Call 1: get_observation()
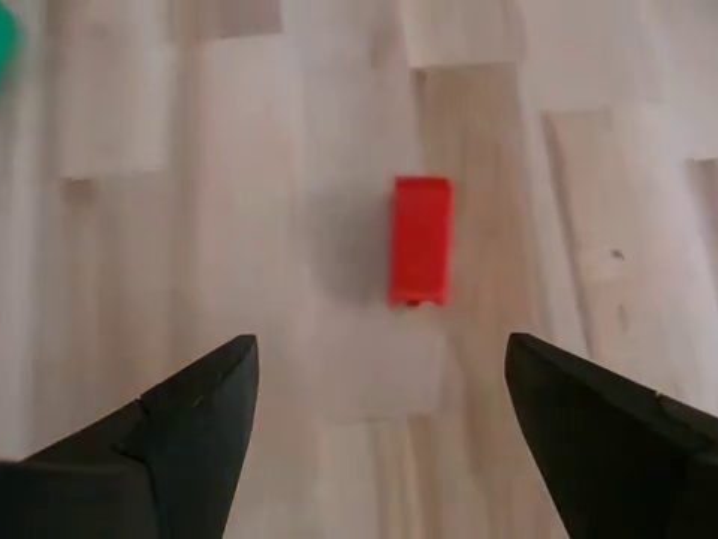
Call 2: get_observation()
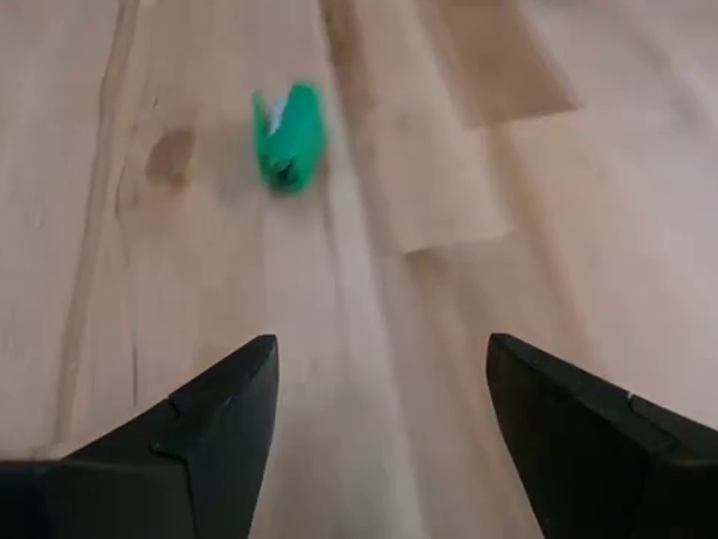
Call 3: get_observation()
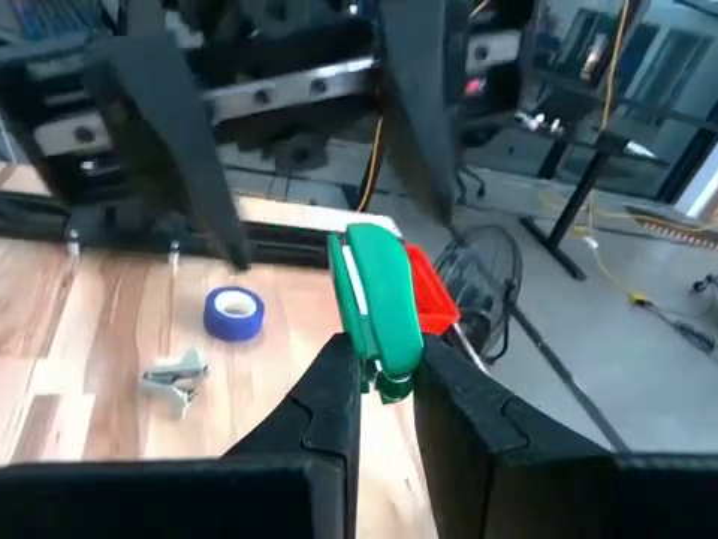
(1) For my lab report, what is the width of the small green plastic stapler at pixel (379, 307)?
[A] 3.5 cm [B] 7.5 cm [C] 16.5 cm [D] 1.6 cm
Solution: [D] 1.6 cm
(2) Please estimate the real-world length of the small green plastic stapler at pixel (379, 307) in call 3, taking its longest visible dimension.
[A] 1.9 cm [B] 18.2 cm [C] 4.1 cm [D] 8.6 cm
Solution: [C] 4.1 cm
